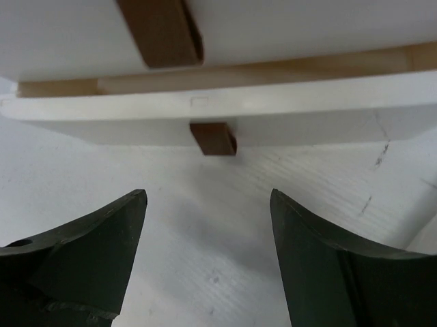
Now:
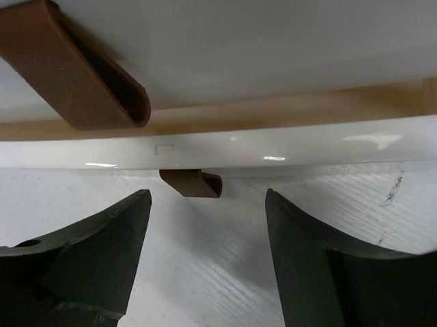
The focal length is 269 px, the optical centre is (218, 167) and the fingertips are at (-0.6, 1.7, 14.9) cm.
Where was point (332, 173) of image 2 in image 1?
[331, 140]
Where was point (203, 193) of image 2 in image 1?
[222, 149]
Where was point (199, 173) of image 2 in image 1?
[225, 126]
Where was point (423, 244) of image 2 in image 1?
[405, 203]
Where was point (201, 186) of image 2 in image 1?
[223, 141]
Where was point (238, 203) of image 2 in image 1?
[247, 168]
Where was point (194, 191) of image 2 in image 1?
[214, 147]
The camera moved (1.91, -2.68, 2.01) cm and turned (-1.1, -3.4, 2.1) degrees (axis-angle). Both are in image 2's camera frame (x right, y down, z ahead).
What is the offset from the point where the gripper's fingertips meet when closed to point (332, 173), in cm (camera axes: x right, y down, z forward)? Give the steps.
Match in image 1: (331, 140)
Lens distortion: small
Without the rotation = (331, 140) rotated by (1.1, 3.4, -2.1) degrees = (349, 129)
Parallax in y = 129 − 173 = -44 px
Pixels from centre = 129 − 167 = -38 px
Depth = (focal length × move down − pixels from centre × move ahead) ÷ parallax = (269 × (-2.68) − (-38) × 2.01) ÷ (-44) = (-720.92 − (-76.38)) ÷ (-44) = -644.54 ÷ (-44) = 14.6 cm
Right of the camera = (x − centre x) × depth ÷ focal length = (332 − 218) × 14.6 ÷ 269 = 6.2 cm
Down from the camera = (y − centre y) × depth ÷ focal length = (173 − 167) × 14.6 ÷ 269 = 0.3 cm
From the fingertips = (right, down, depth) − fingertips = (6.2, 0.3, 14.6) − (-0.6, 1.7, 14.9) = (6.8, -1.4, -0.3) cm
Is that point where the fingertips would close? no
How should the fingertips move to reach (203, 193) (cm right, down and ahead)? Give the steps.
Match in image 1: (222, 149)
Lens distortion: small
Without the rotation = (222, 149) rotated by (1.1, 3.4, -2.1) degrees = (237, 143)
Parallax in y = 143 − 193 = -50 px
Pixels from centre = 143 − 167 = -24 px
Depth = (focal length × move down − pixels from centre × move ahead) ÷ parallax = (269 × (-2.68) − (-24) × 2.01) ÷ (-50) = (-720.92 − (-48.24)) ÷ (-50) = -672.68 ÷ (-50) = 13.5 cm
Right of the camera = (x − centre x) × depth ÷ focal length = (203 − 218) × 13.5 ÷ 269 = -0.8 cm
Down from the camera = (y − centre y) × depth ÷ focal length = (193 − 167) × 13.5 ÷ 269 = 1.3 cm
From the fingertips = (right, down, depth) − fingertips = (-0.8, 1.3, 13.5) − (-0.6, 1.7, 14.9) = (-0.2, -0.4, -1.4) cm
Is that point where the fingertips would close? maybe
